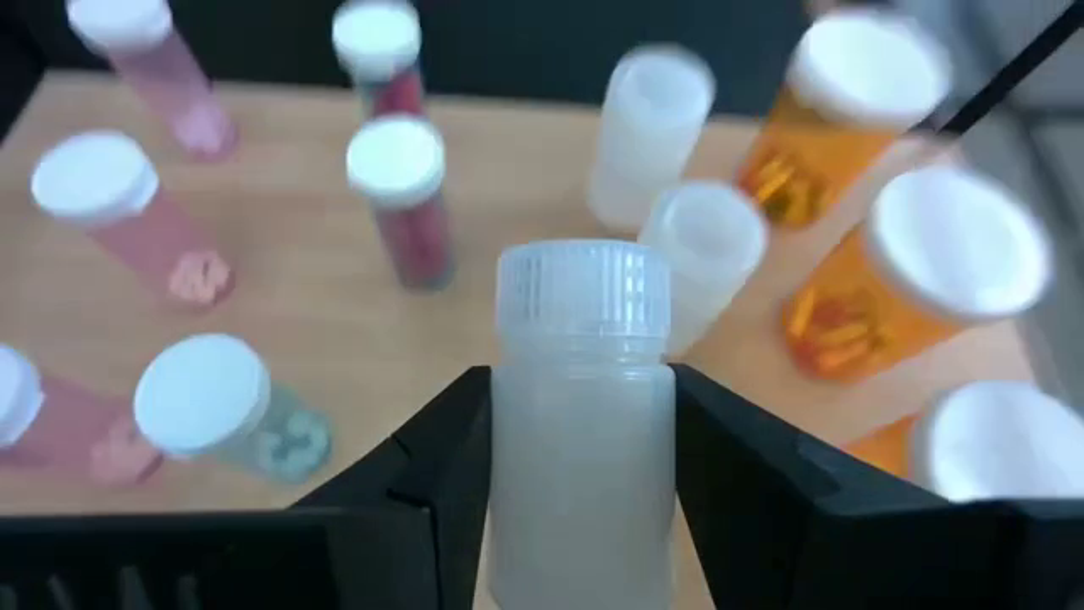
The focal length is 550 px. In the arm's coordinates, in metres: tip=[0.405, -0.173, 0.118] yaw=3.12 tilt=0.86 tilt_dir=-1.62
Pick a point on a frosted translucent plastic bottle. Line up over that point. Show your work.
Frosted translucent plastic bottle: pixel (581, 493)
Where the gripper would land: (590, 396)
Error right in the image ≈ -0.004 m
Error up in the image ≈ -0.021 m
Image right, in the arm's axes = (cos(yaw), sin(yaw)) = (cos(3.12), sin(3.12)) = (-1.000, 0.022)
Image up, in the arm's axes = (-sin(yaw), cos(yaw)) = (-0.022, -1.000)
Move = error right · image right + error up · image up = -0.004 · (-1.000, 0.022) + (-0.021) · (-0.022, -1.000) = (0.004, 0.021) m
Target = tip + move = (0.405, -0.173) + (0.004, 0.021) = (0.409, -0.152) m
Distance to move = √(0.004² + 0.021²) = 0.021 m
Lined up to begin with (within 0.02 m)? 0.021 ≥ 0.02, so no
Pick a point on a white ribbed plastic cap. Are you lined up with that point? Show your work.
White ribbed plastic cap: pixel (205, 382)
Where the gripper would land: (590, 396)
Error right in the image ≈ -0.084 m
Error up in the image ≈ 0.006 m
Image right, in the arm's axes = (cos(yaw), sin(yaw)) = (cos(3.12), sin(3.12)) = (-1.000, 0.022)
Image up, in the arm's axes = (-sin(yaw), cos(yaw)) = (-0.022, -1.000)
Move = error right · image right + error up · image up = -0.084 · (-1.000, 0.022) + 0.006 · (-0.022, -1.000) = (0.084, -0.008) m
Target = tip + move = (0.405, -0.173) + (0.084, -0.008) = (0.489, -0.181) m
Distance to move = √(0.084² + (-0.008)²) = 0.084 m
Lined up (within 0.02 m)? 0.084 ≥ 0.02, so no
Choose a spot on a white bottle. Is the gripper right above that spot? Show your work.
White bottle: pixel (705, 229)
Where the gripper would land: (590, 396)
Error right in the image ≈ 0.033 m
Error up in the image ≈ 0.050 m
Image right, in the arm's axes = (cos(yaw), sin(yaw)) = (cos(3.12), sin(3.12)) = (-1.000, 0.022)
Image up, in the arm's axes = (-sin(yaw), cos(yaw)) = (-0.022, -1.000)
Move = error right · image right + error up · image up = 0.033 · (-1.000, 0.022) + 0.050 · (-0.022, -1.000) = (-0.034, -0.049) m
Target = tip + move = (0.405, -0.173) + (-0.034, -0.049) = (0.371, -0.222) m
Distance to move = √((-0.034)² + (-0.049)²) = 0.060 m
Lined up (within 0.02 m)? 0.060 ≥ 0.02, so no
